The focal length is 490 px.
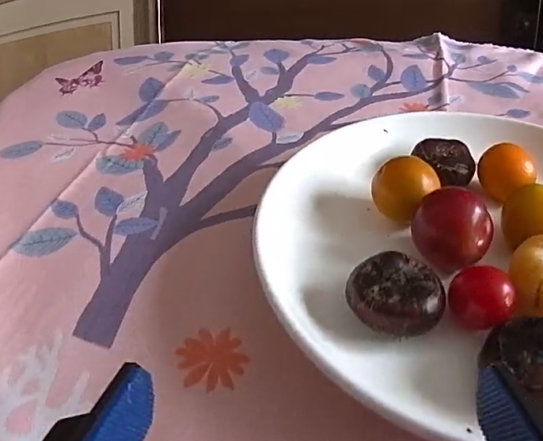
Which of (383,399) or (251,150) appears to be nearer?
(383,399)

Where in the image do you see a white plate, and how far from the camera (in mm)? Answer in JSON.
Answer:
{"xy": [313, 230], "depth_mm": 253}

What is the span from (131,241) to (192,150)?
0.10 meters

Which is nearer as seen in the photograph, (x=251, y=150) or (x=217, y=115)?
(x=251, y=150)

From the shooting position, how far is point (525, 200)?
225 mm

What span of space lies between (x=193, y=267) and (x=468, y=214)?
0.462 feet

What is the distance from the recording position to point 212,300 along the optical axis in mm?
234

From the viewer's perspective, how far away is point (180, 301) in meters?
0.23

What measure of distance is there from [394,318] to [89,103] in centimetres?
37.6

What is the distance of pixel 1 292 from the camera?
0.791 ft

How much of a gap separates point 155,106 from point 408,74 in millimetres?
238

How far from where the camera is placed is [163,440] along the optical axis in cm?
17.5

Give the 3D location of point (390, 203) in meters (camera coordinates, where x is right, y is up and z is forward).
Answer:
(0.062, 0.009, 0.250)

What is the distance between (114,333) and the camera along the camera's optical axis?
22.0 centimetres

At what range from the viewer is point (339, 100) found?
1.359 ft

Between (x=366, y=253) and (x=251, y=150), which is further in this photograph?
(x=251, y=150)

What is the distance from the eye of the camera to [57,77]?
1.691 feet

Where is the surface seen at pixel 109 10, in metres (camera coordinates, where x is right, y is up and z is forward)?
(-0.383, 0.488, 1.019)
